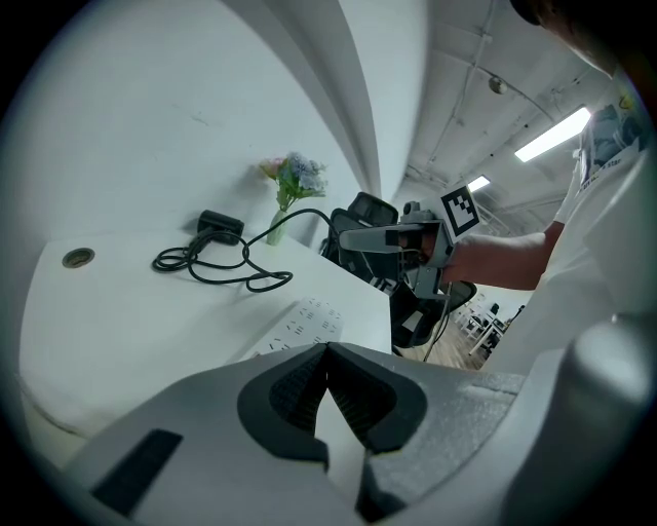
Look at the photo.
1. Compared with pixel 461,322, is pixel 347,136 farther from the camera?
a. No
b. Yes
a. No
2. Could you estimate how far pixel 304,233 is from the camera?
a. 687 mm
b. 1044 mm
b. 1044 mm
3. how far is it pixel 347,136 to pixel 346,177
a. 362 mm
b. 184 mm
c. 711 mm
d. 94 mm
a. 362 mm
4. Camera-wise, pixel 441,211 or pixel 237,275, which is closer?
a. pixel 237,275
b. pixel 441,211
b. pixel 441,211
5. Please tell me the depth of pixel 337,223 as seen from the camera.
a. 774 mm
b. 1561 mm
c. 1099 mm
c. 1099 mm
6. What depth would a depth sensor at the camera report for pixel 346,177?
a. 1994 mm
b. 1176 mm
b. 1176 mm
